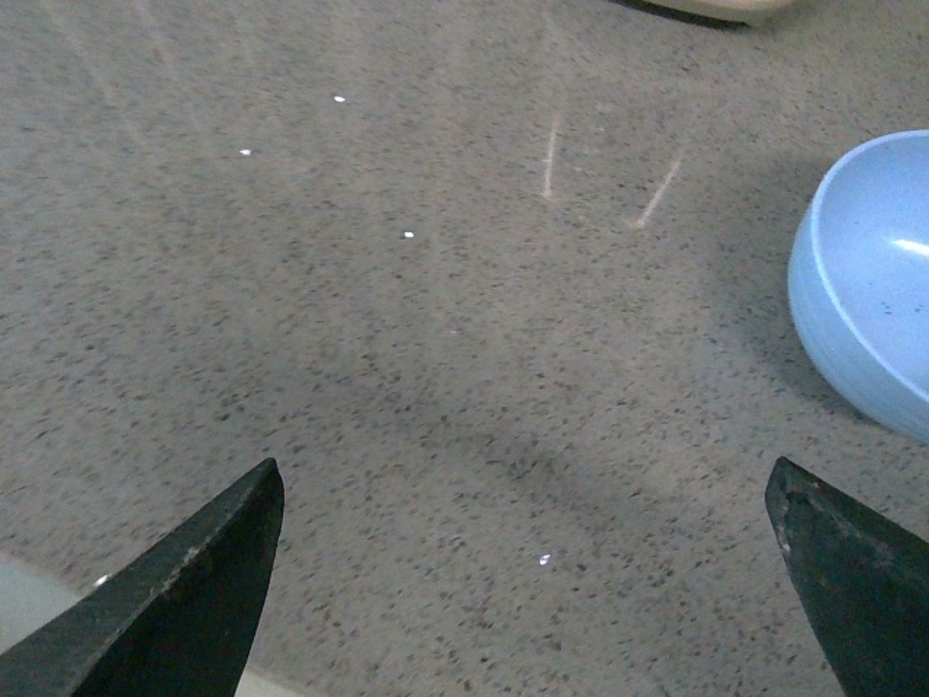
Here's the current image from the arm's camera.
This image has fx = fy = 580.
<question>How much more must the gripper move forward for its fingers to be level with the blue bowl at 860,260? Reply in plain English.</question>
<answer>The forward distance from the fingertips along the tool axis to the blue bowl at 860,260 is 17.5 centimetres.</answer>
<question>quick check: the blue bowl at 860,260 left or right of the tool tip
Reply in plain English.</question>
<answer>Measured against the claw, the blue bowl at 860,260 lies right.</answer>
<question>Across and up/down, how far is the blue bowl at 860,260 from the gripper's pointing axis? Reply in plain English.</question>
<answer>Aligning the claw with the blue bowl at 860,260 in the tool frame takes 17.5 centimetres to the right and 2.5 centimetres down.</answer>
